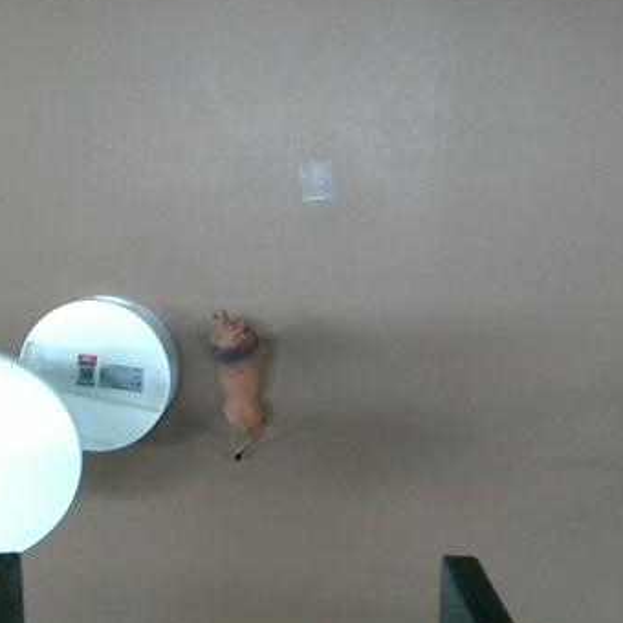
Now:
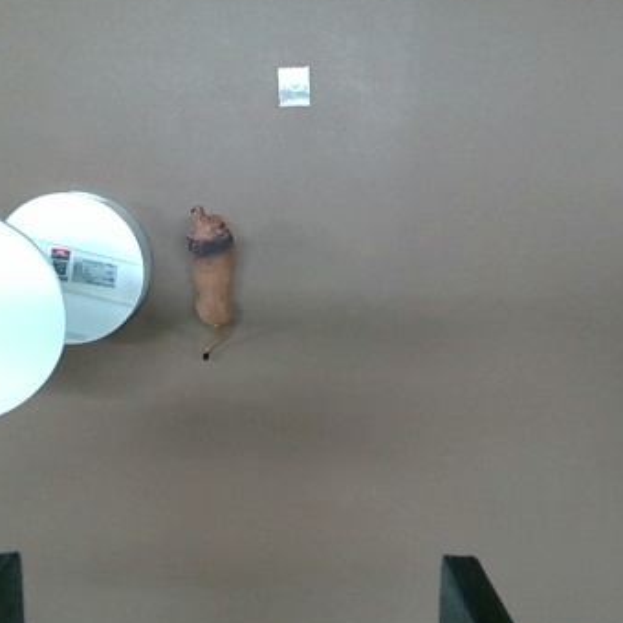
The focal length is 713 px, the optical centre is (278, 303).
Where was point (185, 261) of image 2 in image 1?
[212, 363]
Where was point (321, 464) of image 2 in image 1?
[362, 564]
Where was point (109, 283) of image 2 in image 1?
[136, 387]
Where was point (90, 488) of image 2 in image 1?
[125, 593]
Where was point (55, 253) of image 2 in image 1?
[82, 360]
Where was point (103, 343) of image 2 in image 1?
[132, 447]
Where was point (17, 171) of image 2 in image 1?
[43, 277]
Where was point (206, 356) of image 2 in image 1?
[237, 457]
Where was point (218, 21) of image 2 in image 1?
[237, 119]
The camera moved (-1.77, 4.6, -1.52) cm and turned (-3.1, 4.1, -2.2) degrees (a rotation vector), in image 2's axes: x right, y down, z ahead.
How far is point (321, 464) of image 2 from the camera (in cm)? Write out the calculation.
Same point in image 1: (362, 564)
Lens distortion: small
Without the rotation = (362, 564) rotated by (3.1, -4.1, 2.2) degrees = (300, 522)
Shift in y = 522 - 464 = 58 px
Pixels from centre = 522 - 303 = 219 px
Depth = (focal length * move down - pixels from centre * move ahead) / shift = (713 * 4.6 - 219 * (-1.52)) / 58 = (3279.8 - (-332.88)) / 58 = 3612.68 / 58 = 62.3 cm
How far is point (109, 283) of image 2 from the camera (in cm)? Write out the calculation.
Same point in image 1: (136, 387)
Lens distortion: small
Without the rotation = (136, 387) rotated by (3.1, -4.1, 2.2) degrees = (80, 343)
Shift in y = 343 - 283 = 60 px
Pixels from centre = 343 - 303 = 40 px
Depth = (focal length * move down - pixels from centre * move ahead) / shift = (713 * 4.6 - 40 * (-1.52)) / 60 = (3279.8 - (-60.8)) / 60 = 3340.6 / 60 = 55.7 cm
